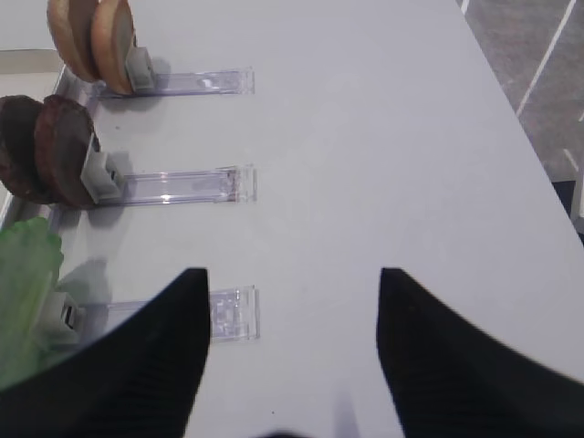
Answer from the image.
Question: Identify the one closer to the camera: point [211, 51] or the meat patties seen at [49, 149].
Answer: the meat patties seen at [49, 149]

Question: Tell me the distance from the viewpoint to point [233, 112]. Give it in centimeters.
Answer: 47.1cm

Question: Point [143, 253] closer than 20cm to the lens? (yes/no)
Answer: no

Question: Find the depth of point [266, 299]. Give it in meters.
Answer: 0.344m

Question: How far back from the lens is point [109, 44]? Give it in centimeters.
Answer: 41.4cm

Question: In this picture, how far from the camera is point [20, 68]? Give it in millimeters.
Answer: 509mm

